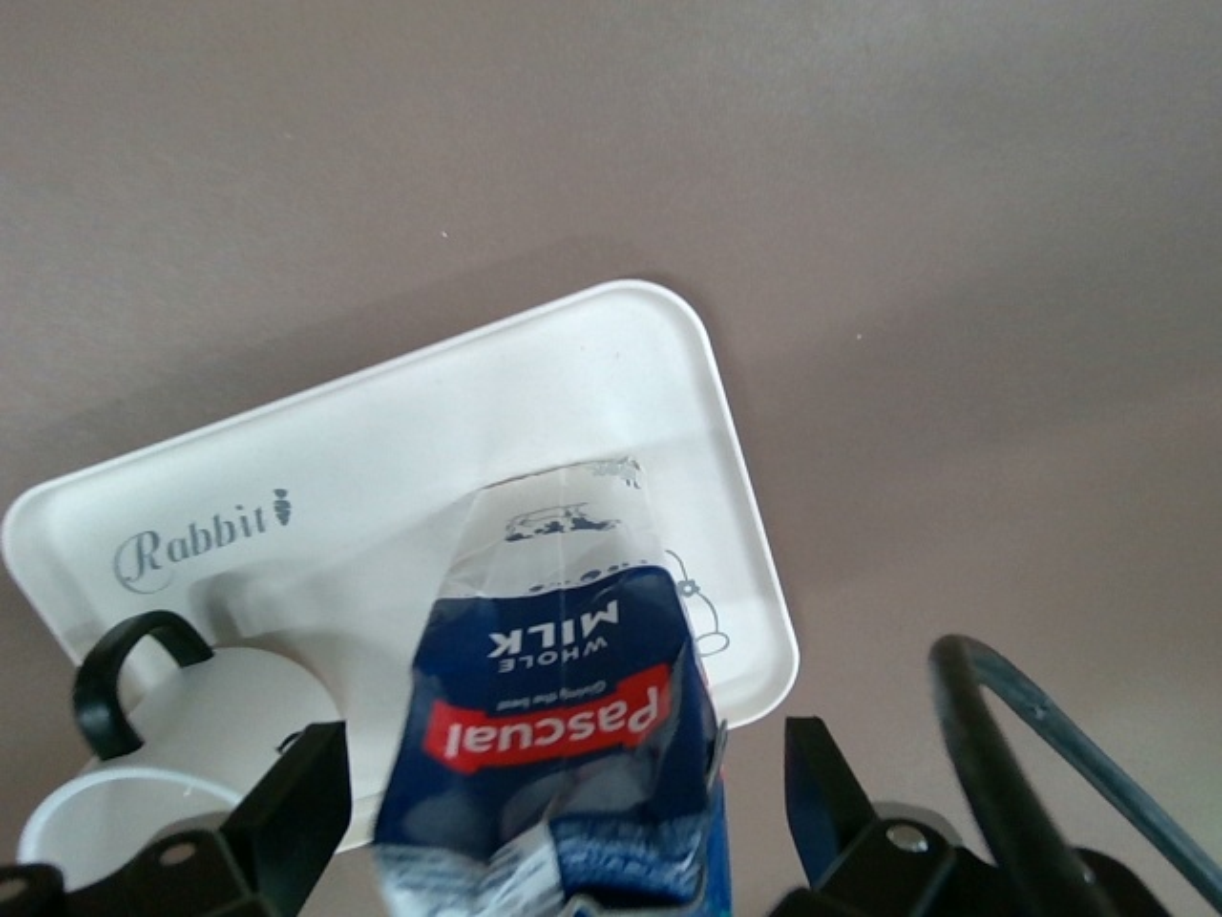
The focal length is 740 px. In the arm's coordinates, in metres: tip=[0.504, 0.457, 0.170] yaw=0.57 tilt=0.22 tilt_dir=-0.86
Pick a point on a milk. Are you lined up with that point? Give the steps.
Milk: pixel (556, 709)
Where the gripper would land: (567, 730)
Offset right in the image ≈ -0.002 m
Offset up in the image ≈ 0.008 m
Image right, in the arm's axes = (cos(yaw), sin(yaw)) = (cos(0.57), sin(0.57)) = (0.842, 0.540)
Image up, in the arm's axes = (-sin(yaw), cos(yaw)) = (-0.540, 0.842)
Move = offset right * image right + offset up * image up = -0.002 * (0.842, 0.540) + 0.008 * (-0.540, 0.842) = (-0.006, 0.006) m
New position = tip + move = (0.504, 0.457) + (-0.006, 0.006) = (0.498, 0.463) m
Distance to move = sqrt((-0.006)^2 + 0.006^2) = 0.008 m
Lined up (within 0.02 m)? 0.008 < 0.02, so yes
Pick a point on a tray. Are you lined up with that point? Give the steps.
Tray: pixel (575, 383)
Where the gripper would land: (567, 730)
Offset right in the image ≈ 0.002 m
Offset up in the image ≈ 0.042 m
Image right, in the arm's axes = (cos(yaw), sin(yaw)) = (cos(0.57), sin(0.57)) = (0.842, 0.540)
Image up, in the arm's axes = (-sin(yaw), cos(yaw)) = (-0.540, 0.842)
Move = offset right * image right + offset up * image up = 0.002 * (0.842, 0.540) + 0.042 * (-0.540, 0.842) = (-0.021, 0.036) m
New position = tip + move = (0.504, 0.457) + (-0.021, 0.036) = (0.483, 0.493) m
Distance to move = sqrt((-0.021)^2 + 0.036^2) = 0.042 m
Lined up (within 0.02 m)? 0.042 >= 0.02, so no
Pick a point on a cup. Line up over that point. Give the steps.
Cup: pixel (193, 747)
Where the gripper would land: (567, 730)
Offset right in the image ≈ -0.140 m
Offset up in the image ≈ -0.075 m
Image right, in the arm's axes = (cos(yaw), sin(yaw)) = (cos(0.57), sin(0.57)) = (0.842, 0.540)
Image up, in the arm's axes = (-sin(yaw), cos(yaw)) = (-0.540, 0.842)
Move = offset right * image right + offset up * image up = -0.140 * (0.842, 0.540) + (-0.075) * (-0.540, 0.842) = (-0.077, -0.139) m
New position = tip + move = (0.504, 0.457) + (-0.077, -0.139) = (0.427, 0.318) m
Distance to move = sqrt((-0.077)^2 + (-0.139)^2) = 0.159 m
Lined up to begin with (within 0.02 m)? 0.159 >= 0.02, so no
